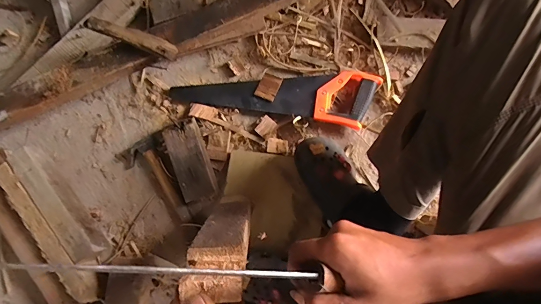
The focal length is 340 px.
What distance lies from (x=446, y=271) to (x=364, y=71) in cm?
55.3

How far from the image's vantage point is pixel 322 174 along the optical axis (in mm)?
635

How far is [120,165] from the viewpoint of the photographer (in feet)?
2.33

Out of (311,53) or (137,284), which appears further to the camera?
(311,53)

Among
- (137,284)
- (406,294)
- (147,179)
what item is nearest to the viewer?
(406,294)

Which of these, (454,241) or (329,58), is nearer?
(454,241)

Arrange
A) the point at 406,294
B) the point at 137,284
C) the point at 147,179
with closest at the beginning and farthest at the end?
the point at 406,294 → the point at 137,284 → the point at 147,179

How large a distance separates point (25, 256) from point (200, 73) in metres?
0.49

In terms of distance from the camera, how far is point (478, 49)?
0.40 meters

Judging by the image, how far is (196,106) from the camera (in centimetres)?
71.8

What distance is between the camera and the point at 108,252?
681mm

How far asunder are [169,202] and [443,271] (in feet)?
1.77

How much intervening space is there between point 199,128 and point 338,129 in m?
0.29

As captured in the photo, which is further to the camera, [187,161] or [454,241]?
[187,161]

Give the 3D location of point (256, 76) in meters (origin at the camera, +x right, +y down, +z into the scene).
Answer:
(-0.031, -0.166, 0.753)

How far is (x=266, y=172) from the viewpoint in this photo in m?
0.69

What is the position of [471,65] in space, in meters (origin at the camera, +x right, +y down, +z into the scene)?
(0.242, -0.105, 0.413)

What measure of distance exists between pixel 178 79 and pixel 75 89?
7.80 inches

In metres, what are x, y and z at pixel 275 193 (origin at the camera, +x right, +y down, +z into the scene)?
(0.011, 0.084, 0.690)

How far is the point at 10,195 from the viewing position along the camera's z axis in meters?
0.65

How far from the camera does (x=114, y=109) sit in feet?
2.41

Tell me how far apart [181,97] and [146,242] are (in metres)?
0.31

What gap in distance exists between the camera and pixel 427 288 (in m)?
0.28
